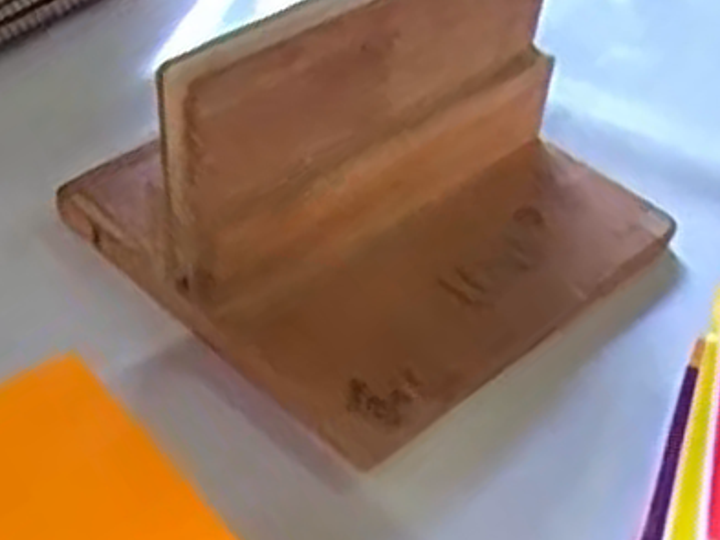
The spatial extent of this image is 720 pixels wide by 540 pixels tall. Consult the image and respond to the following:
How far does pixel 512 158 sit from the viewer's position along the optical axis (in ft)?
2.03

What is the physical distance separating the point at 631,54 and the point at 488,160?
15.2cm

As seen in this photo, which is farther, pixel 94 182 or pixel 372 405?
pixel 94 182

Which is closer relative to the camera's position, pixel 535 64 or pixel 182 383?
pixel 182 383

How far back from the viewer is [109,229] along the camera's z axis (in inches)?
22.29

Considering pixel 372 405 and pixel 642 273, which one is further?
pixel 642 273

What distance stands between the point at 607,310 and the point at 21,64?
0.32 meters

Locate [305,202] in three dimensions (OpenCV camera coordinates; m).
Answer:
(-0.023, -0.029, 0.540)

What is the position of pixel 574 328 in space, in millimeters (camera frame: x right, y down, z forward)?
(92, 25, 569)

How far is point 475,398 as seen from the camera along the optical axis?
531 millimetres

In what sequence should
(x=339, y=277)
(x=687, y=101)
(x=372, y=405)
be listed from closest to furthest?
(x=372, y=405) → (x=339, y=277) → (x=687, y=101)

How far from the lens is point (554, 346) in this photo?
0.56 metres

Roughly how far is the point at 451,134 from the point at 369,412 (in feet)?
0.48

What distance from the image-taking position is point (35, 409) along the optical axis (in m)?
0.41

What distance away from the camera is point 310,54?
1.644 ft

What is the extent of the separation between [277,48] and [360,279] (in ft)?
0.40

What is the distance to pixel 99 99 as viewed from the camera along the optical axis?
0.64 meters

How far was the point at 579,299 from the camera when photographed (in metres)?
0.58

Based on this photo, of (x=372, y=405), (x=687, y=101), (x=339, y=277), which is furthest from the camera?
(x=687, y=101)

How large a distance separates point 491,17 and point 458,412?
7.06 inches

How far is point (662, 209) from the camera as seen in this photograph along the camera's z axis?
0.61 m

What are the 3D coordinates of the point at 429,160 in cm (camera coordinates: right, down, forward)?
(3.1, -5.0, 58.5)

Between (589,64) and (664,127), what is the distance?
57 mm
